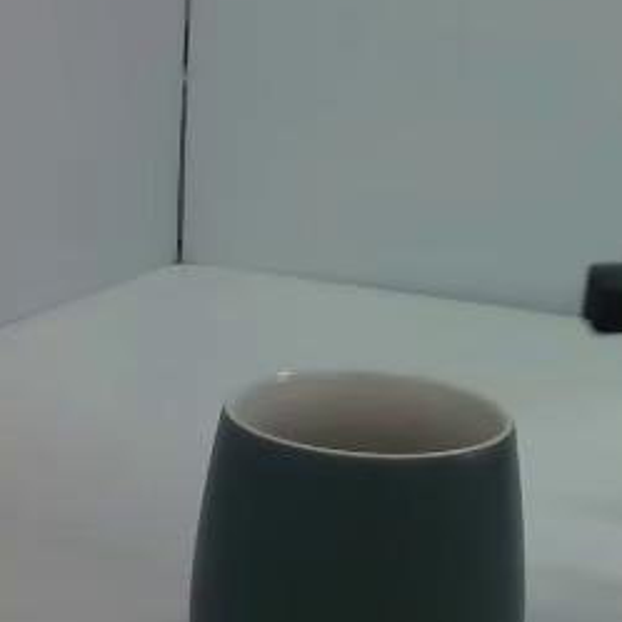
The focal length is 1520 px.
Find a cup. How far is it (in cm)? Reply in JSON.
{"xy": [358, 563], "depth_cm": 39.0}
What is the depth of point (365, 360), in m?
0.79
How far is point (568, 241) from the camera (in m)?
0.91
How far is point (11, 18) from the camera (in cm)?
77.2
